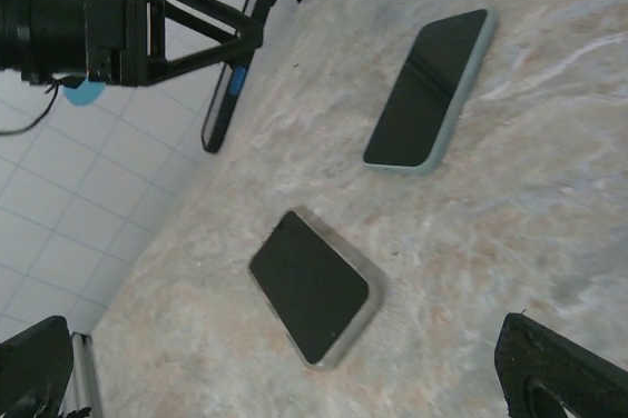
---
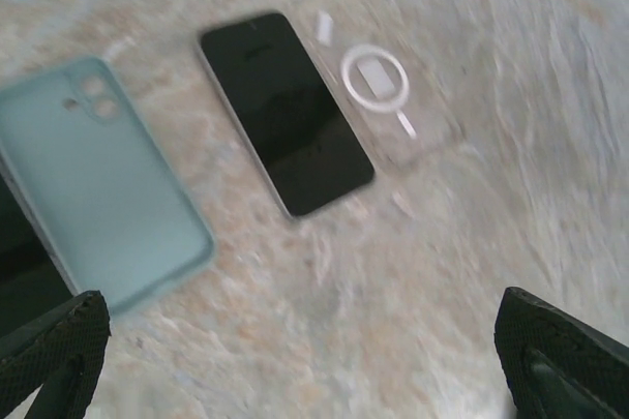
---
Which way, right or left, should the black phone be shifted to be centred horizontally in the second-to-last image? Left.
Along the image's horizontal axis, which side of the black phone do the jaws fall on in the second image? Right.
